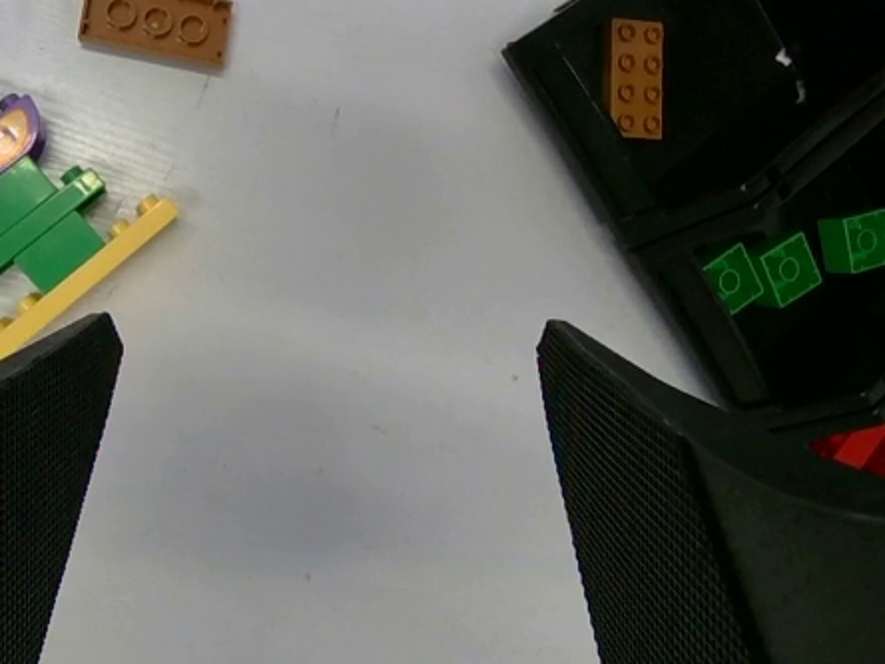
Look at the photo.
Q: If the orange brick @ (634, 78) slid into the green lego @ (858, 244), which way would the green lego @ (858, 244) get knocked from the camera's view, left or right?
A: right
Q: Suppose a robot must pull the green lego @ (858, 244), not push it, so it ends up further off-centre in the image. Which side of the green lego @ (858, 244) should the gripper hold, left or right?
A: right
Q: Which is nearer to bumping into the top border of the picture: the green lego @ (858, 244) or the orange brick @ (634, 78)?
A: the orange brick
